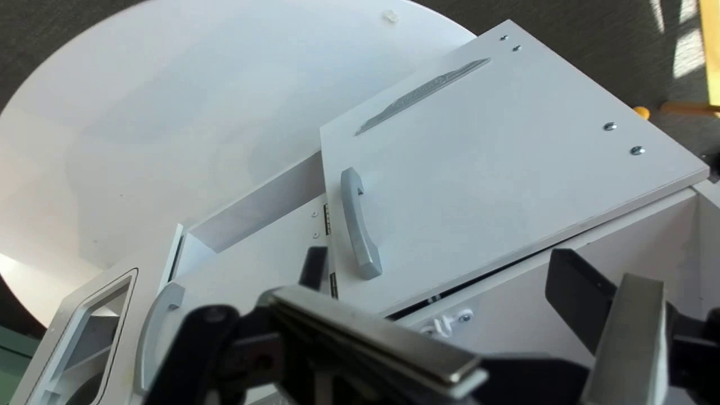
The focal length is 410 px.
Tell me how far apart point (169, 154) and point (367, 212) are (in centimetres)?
36.7

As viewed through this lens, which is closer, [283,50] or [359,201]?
[359,201]

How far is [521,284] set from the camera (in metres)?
0.282

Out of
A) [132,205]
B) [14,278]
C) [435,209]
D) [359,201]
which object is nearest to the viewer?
[435,209]

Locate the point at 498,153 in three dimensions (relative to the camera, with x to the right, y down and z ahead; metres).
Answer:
(0.110, -0.042, 0.333)

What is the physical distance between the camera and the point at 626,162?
27.0 cm

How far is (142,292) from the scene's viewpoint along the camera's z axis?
0.521m

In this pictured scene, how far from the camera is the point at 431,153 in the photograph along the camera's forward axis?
1.234ft

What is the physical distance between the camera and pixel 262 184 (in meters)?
0.571

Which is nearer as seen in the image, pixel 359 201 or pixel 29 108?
pixel 359 201

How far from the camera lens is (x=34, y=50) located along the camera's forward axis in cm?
118.0

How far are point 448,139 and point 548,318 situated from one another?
0.561 feet

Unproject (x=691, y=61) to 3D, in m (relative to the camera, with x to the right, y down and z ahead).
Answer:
(1.169, -0.509, 1.468)

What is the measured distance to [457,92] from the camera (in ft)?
1.372

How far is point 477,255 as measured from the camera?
0.283 meters

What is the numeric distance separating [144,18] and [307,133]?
9.42 inches

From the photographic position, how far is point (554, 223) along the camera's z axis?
0.269 metres

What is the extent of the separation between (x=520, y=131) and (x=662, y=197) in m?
0.114

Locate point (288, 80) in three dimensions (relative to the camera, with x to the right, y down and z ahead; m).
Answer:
(-0.098, -0.165, 0.547)

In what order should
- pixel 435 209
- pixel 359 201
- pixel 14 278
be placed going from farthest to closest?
pixel 14 278
pixel 359 201
pixel 435 209

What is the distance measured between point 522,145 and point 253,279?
278 mm

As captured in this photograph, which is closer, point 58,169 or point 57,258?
point 58,169

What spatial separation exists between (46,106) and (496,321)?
0.584 m
